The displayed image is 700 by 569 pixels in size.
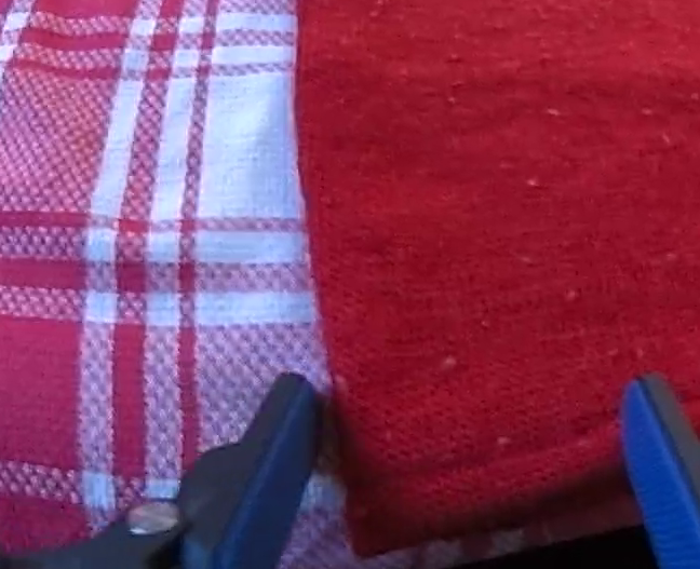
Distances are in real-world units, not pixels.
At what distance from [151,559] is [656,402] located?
0.254ft

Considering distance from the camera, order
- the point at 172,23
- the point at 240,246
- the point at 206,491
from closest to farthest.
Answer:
the point at 206,491, the point at 240,246, the point at 172,23

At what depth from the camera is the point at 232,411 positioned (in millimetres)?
123

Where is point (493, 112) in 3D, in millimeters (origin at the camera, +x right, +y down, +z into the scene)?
(34, -42, 153)

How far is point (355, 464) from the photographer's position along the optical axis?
11.5 cm

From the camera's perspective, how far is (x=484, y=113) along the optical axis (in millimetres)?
153

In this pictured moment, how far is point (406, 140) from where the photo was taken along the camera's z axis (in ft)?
0.48

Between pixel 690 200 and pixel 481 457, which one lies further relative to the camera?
pixel 690 200

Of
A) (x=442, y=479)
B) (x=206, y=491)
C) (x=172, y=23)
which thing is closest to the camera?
(x=206, y=491)

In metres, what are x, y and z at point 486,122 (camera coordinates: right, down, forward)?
(0.032, -0.039, 0.152)

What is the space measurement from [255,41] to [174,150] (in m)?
0.04

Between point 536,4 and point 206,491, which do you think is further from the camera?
point 536,4

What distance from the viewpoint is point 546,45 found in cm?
16.6

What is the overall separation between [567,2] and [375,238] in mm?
103

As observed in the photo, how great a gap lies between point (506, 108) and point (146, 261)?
0.300ft

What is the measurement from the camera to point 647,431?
0.09 meters

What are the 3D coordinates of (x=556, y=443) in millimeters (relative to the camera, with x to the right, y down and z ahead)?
(38, 30, 116)

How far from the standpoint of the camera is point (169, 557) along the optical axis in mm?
74

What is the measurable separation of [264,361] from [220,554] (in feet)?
0.18

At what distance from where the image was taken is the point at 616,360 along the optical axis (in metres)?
0.12

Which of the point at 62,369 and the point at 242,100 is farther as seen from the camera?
the point at 242,100

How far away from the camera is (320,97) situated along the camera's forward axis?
152 millimetres
